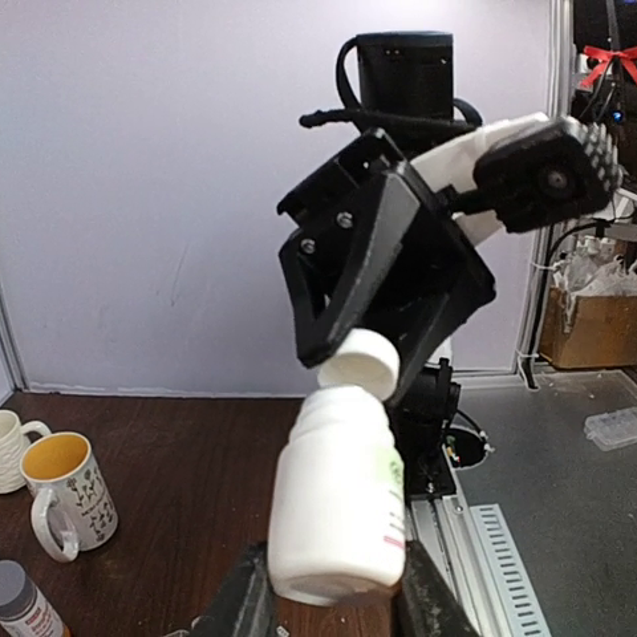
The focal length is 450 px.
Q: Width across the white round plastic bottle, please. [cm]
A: Approx. 2.7 cm.
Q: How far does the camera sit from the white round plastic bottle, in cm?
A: Approx. 7.4 cm.
